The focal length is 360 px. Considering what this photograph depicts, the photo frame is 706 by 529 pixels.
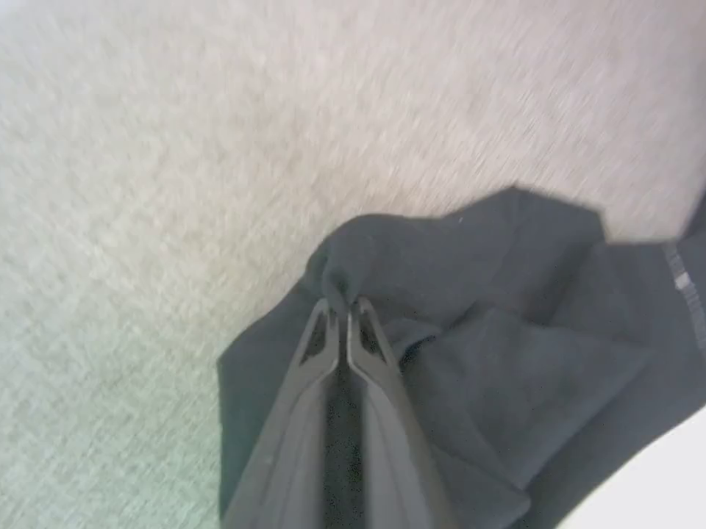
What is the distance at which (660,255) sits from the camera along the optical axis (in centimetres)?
14.1

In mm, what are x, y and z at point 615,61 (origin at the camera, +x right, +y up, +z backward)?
(156, 121, -206)

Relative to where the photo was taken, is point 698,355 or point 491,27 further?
point 491,27

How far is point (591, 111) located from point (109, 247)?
24.5cm

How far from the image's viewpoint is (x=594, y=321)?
136 mm

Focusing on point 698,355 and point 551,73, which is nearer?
point 698,355

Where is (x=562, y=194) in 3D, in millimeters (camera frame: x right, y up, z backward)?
(103, 35, -176)

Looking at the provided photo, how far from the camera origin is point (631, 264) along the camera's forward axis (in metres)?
0.142

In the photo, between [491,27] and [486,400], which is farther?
[491,27]

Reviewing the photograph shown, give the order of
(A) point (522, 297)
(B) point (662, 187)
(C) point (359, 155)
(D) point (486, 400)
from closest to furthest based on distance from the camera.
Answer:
1. (D) point (486, 400)
2. (A) point (522, 297)
3. (C) point (359, 155)
4. (B) point (662, 187)

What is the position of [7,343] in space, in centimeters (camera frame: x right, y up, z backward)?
(-12.7, -2.9, -13.0)

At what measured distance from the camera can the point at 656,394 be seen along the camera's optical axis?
127mm

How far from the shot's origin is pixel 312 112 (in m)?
0.167

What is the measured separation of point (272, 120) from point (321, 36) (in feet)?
0.186

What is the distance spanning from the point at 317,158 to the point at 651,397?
15.9cm

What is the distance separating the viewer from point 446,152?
0.562 feet

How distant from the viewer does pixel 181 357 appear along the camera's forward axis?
5.33 inches

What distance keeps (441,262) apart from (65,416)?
0.146 metres

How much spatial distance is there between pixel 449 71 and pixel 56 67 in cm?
18.4

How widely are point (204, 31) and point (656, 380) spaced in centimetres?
24.4

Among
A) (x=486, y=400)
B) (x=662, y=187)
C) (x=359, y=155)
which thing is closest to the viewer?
(x=486, y=400)

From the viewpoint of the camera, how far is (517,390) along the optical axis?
4.86 inches

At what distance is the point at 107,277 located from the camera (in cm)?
14.0
